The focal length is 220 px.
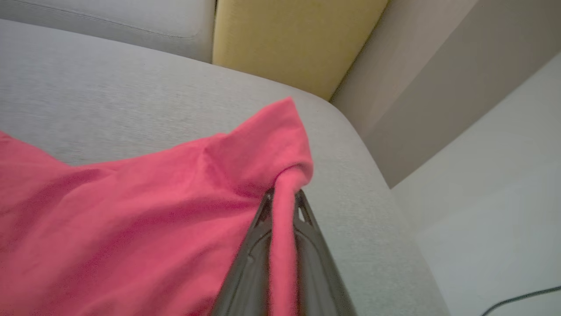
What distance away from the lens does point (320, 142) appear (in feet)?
1.114

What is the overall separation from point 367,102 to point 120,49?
0.454 meters

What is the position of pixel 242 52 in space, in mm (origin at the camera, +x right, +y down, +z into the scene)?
(-79, -252, 438)

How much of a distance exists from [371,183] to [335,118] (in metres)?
0.172

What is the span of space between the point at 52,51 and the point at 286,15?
34.9 centimetres

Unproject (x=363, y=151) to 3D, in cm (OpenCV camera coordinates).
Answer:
(14.9, -4.4, 39.4)

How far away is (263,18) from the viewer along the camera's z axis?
39.0cm

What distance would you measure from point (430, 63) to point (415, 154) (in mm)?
214

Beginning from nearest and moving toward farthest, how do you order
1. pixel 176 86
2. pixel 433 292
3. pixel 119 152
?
pixel 119 152, pixel 433 292, pixel 176 86

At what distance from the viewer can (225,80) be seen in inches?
13.70

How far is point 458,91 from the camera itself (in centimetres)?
38.0

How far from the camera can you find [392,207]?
309 millimetres

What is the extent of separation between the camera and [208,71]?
34.6cm

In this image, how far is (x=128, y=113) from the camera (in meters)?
0.221

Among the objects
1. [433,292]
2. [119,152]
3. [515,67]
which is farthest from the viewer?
[515,67]

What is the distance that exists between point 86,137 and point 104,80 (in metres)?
0.100

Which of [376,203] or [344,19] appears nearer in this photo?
[376,203]

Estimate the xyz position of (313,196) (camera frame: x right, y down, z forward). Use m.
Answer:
(0.037, 0.024, 0.252)

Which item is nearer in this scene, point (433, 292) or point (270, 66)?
point (433, 292)

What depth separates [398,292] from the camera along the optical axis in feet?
0.717

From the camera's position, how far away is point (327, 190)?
270 millimetres

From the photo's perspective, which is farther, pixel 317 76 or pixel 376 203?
pixel 317 76

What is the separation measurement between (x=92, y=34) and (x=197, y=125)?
0.348 m
